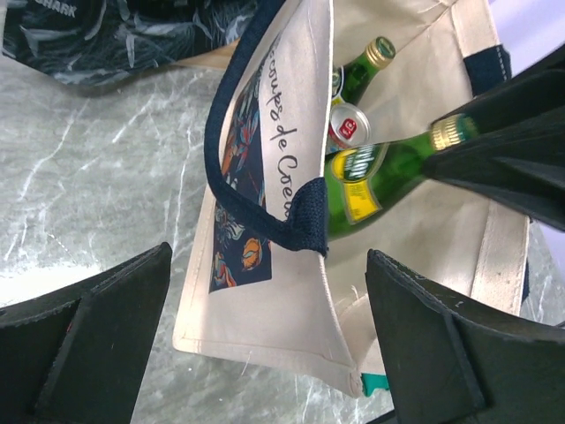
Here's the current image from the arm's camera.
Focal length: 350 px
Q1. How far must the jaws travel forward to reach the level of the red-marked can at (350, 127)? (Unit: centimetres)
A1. 21.2

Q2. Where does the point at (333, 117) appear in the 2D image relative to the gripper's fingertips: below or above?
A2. above

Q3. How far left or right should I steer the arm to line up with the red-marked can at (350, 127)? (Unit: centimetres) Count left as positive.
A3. -7.3

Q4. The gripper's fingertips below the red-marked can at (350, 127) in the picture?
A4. yes

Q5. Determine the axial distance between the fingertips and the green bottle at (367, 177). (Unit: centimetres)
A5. 8.2

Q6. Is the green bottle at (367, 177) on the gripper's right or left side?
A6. right

